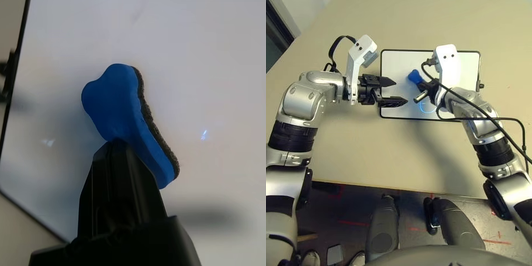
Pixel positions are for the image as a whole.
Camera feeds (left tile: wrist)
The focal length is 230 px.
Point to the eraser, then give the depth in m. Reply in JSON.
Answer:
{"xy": [126, 123], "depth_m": 0.127}

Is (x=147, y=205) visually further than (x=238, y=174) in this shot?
No

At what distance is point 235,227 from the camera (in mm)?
144

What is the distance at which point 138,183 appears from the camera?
3.58 inches

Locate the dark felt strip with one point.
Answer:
(158,137)

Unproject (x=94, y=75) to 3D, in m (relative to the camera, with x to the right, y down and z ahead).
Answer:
(-0.028, -0.041, 0.164)

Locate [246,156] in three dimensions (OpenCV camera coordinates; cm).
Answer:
(6.5, 1.3, 13.8)

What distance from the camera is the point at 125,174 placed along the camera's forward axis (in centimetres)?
9.3

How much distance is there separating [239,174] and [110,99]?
0.09 m

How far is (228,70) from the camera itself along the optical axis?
0.450 ft

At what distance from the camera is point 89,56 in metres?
0.16

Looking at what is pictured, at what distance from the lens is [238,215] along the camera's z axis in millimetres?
143

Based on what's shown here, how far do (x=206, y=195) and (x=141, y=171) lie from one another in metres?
0.07

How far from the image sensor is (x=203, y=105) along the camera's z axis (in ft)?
0.47

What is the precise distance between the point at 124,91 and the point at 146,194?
62 mm

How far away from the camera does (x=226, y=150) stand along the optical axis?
0.464ft

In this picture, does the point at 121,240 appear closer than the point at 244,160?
Yes

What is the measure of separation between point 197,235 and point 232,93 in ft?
0.30
